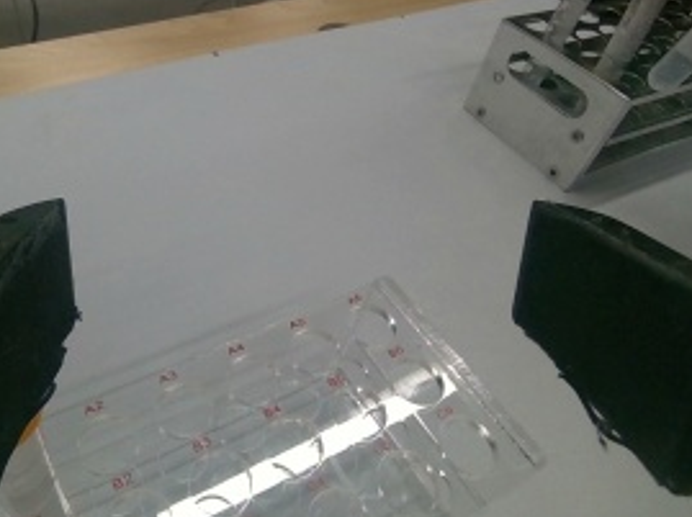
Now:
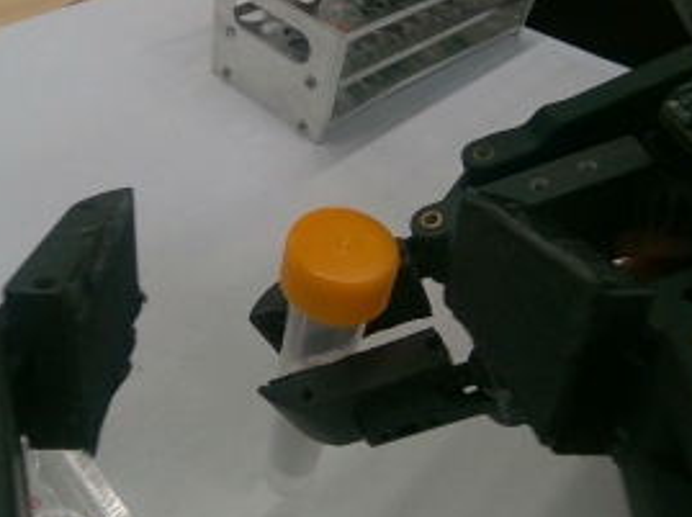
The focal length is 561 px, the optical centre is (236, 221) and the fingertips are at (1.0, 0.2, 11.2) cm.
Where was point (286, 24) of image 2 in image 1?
[561, 79]
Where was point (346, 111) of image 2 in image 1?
[599, 167]
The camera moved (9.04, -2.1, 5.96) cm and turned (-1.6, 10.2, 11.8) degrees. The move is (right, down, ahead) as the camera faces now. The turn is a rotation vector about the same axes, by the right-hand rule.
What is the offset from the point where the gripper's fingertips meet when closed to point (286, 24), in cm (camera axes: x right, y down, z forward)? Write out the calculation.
In image 1: (561, 79)
Lens distortion: small
With the camera's turn undone = (561, 79) rotated by (1.6, -10.2, -11.8) degrees = (408, 24)
Disparity in x = 408 - 286 = 122 px
Pixels from centre = 408 - 236 = 172 px
Depth = (focal length * move right - pixels from centre * move ahead) / disparity = (561 * 9.04 - 172 * 5.96) / 122 = (5071.44 - 1025.12) / 122 = 4046.32 / 122 = 33.2 cm
Right of the camera = (x - centre x) * depth / focal length = (286 - 236) * 33.2 / 561 = 3.0 cm
Down from the camera = (y - centre y) * depth / focal length = (24 - 221) * 33.2 / 561 = -11.7 cm
From the fingertips = (right, down, depth) - fingertips = (3.0, -11.7, 33.2) - (1.0, 0.2, 11.2) = (2.0, -11.9, 22.0) cm
Between the fingers? no
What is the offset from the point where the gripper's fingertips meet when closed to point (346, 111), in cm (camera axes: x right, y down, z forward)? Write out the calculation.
In image 1: (599, 167)
Lens distortion: small
With the camera's turn undone = (599, 167) rotated by (1.6, -10.2, -11.8) degrees = (455, 99)
Disparity in x = 455 - 346 = 109 px
Pixels from centre = 455 - 236 = 219 px
Depth = (focal length * move right - pixels from centre * move ahead) / disparity = (561 * 9.04 - 219 * 5.96) / 109 = (5071.44 - 1305.24) / 109 = 3766.2 / 109 = 34.6 cm
Right of the camera = (x - centre x) * depth / focal length = (346 - 236) * 34.6 / 561 = 6.8 cm
Down from the camera = (y - centre y) * depth / focal length = (111 - 221) * 34.6 / 561 = -6.8 cm
From the fingertips = (right, down, depth) - fingertips = (6.8, -6.8, 34.6) - (1.0, 0.2, 11.2) = (5.8, -7.0, 23.4) cm
Between the fingers? no
